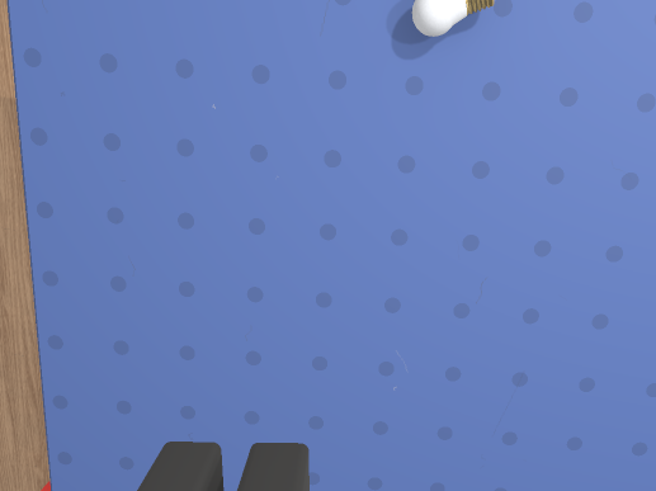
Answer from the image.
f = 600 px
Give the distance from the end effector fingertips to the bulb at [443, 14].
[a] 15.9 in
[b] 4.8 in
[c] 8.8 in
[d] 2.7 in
c
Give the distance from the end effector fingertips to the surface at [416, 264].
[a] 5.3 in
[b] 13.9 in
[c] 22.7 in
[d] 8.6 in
d
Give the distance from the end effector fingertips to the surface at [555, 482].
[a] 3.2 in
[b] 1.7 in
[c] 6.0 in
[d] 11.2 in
d
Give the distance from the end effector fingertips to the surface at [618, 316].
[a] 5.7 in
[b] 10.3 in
b
